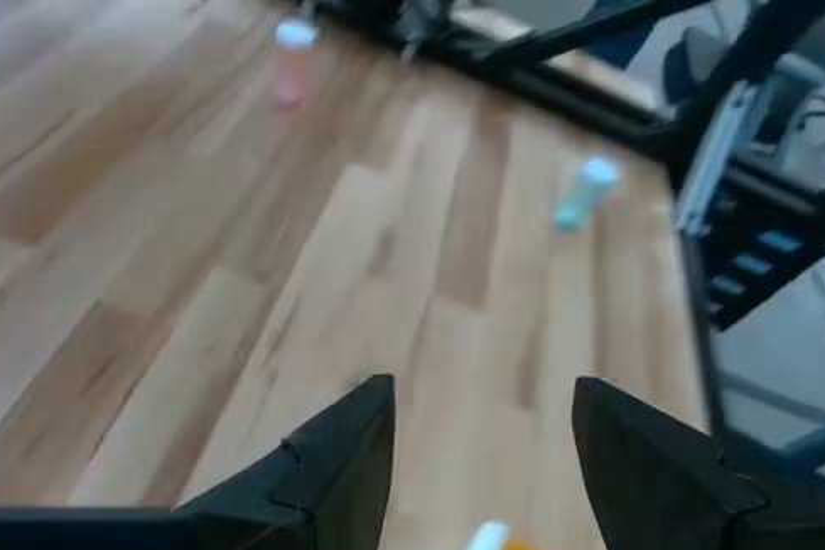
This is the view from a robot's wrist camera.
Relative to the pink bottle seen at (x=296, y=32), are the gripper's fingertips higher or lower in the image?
Lower
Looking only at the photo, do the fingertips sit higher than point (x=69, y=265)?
No
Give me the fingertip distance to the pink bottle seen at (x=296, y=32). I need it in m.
Approx. 0.384 meters
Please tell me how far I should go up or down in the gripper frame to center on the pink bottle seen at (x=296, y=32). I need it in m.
Up 0.110 meters
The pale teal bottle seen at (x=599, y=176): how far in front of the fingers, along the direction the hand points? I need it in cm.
Approx. 34.7 centimeters
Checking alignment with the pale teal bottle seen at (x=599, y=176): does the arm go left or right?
Right
